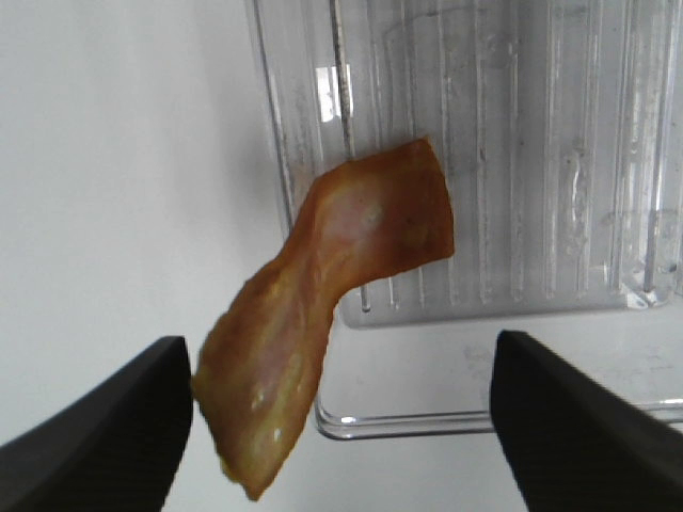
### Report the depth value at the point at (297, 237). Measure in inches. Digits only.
5.3

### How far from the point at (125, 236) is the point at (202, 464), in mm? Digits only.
104

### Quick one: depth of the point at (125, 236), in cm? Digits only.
19.2

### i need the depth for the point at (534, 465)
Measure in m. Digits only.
0.101

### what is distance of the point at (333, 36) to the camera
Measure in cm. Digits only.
16.6

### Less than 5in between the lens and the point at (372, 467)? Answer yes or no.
no

